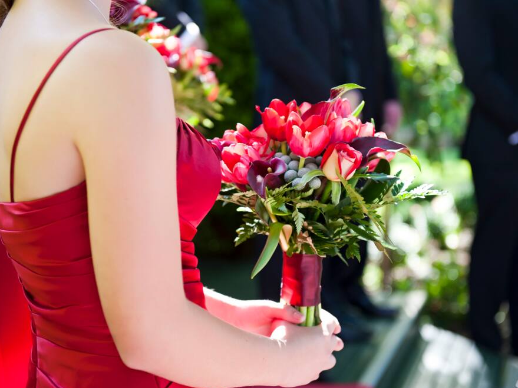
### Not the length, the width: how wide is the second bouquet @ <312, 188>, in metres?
0.29 m.

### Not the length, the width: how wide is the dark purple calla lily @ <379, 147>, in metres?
0.04 m.

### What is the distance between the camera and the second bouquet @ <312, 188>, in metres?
1.37 m.

